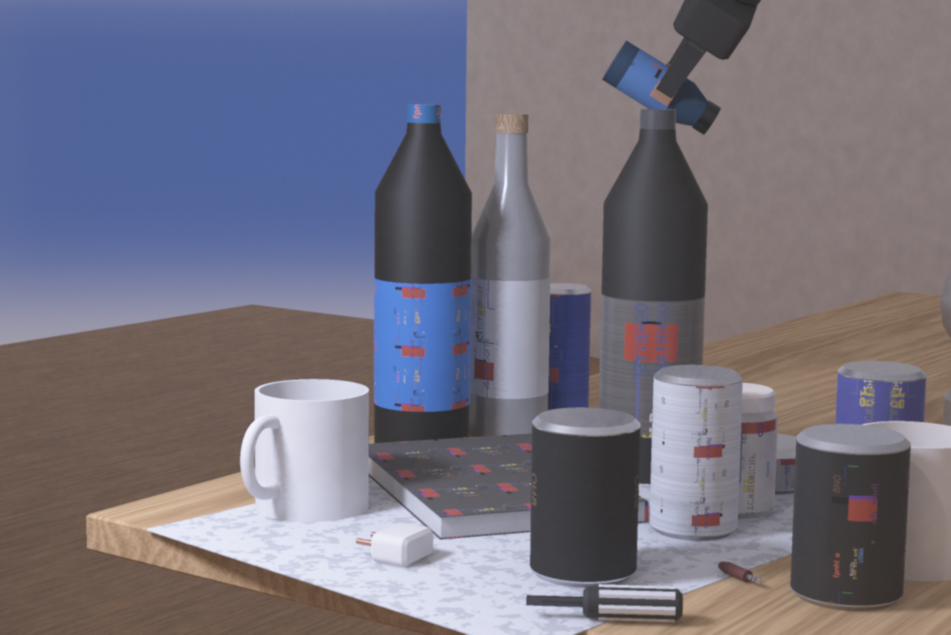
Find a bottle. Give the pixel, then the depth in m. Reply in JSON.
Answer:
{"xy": [422, 288], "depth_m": 1.506}

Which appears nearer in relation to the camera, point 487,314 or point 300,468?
point 300,468

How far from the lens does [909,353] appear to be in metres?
2.10

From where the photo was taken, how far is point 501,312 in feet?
5.15

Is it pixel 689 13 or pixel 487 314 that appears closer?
pixel 689 13

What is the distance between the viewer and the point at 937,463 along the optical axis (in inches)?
45.74

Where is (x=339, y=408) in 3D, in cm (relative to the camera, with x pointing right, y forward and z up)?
(-10.3, 129.7, -6.9)

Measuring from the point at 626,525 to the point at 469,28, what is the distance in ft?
19.19

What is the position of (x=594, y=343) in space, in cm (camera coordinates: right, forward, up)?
(44.6, 641.8, -9.9)

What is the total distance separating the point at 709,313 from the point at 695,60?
4.45 m

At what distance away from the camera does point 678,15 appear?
149.2 cm

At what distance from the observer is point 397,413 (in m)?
1.53

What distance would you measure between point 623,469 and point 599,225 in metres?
5.23

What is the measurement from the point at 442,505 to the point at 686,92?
0.50 m

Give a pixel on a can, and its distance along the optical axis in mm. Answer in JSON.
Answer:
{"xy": [850, 516], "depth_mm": 1096}

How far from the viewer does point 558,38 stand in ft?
21.10

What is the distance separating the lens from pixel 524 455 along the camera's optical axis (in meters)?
1.45

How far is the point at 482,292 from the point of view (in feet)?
5.17
